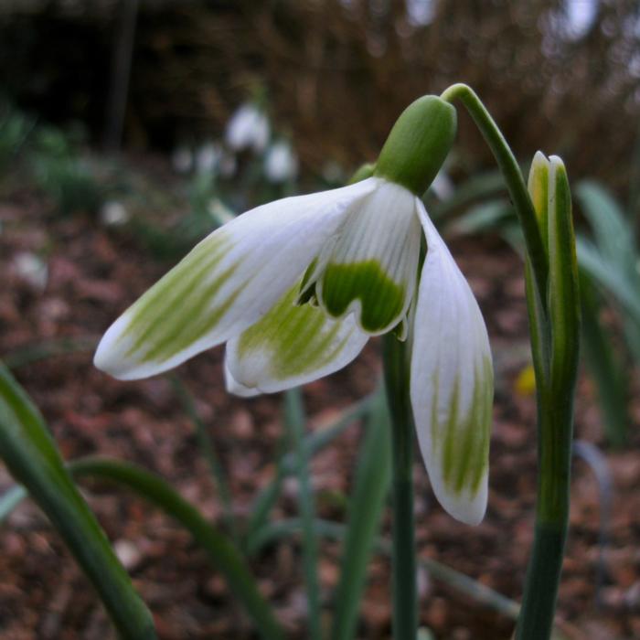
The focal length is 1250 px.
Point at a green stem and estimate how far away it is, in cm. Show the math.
Position in the image: (400, 490)
Endpoints: (395, 336), (406, 638)
Apparent span = sqrt((406 - 395)**2 + (638 - 336)**2) = 302 px
Physical span ~ 2.6 cm
Distance from the camera = focal length * physical span / apparent span = 1250 * 2.6 / 302 = 10.8 cm
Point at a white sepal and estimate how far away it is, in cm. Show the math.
Position in the image: (452, 381)
Endpoints: (419, 200), (463, 521)
Apparent span = sqrt((463 - 419)**2 + (521 - 200)**2) = 324 px
Physical span ~ 2.3 cm
Distance from the camera = focal length * physical span / apparent span = 1250 * 2.3 / 324 = 8.9 cm
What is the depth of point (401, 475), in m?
0.11
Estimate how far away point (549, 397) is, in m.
0.10
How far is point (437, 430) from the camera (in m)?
0.09
